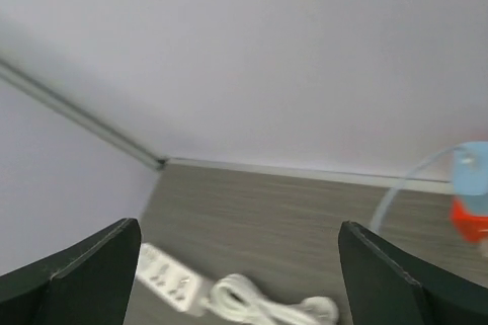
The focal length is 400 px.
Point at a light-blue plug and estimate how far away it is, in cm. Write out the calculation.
Position in the image: (478, 166)
Edges: (478, 141), (478, 215)
Apparent size = 215 − 141 = 74 px
Real size ≈ 5.4 cm
Distance from the camera = focal length × real size / apparent size = 400 × 5.4 / 74 = 29.2 cm
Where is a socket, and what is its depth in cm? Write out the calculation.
Position in the image: (183, 288)
Edges: (161, 298), (182, 263)
Apparent size = √((182 − 161)² + (298 − 263)²) = 41 px
Real size ≈ 5.4 cm
Distance from the camera = focal length × real size / apparent size = 400 × 5.4 / 41 = 52.7 cm
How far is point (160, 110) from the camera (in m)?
0.52
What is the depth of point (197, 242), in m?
0.57
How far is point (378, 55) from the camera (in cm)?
26.6
